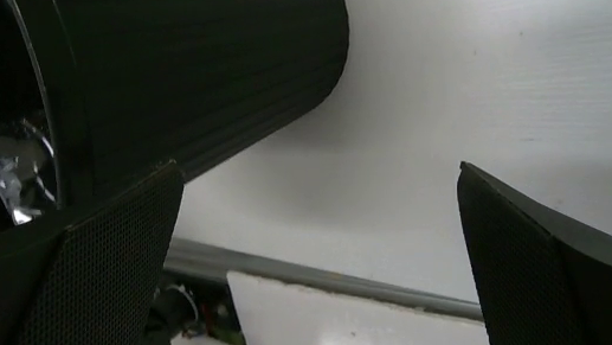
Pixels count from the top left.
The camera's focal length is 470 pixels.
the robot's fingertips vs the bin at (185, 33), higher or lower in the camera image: lower
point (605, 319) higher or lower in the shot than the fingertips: lower
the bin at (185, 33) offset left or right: left: 7.8 cm
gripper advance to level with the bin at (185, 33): 11.2 cm
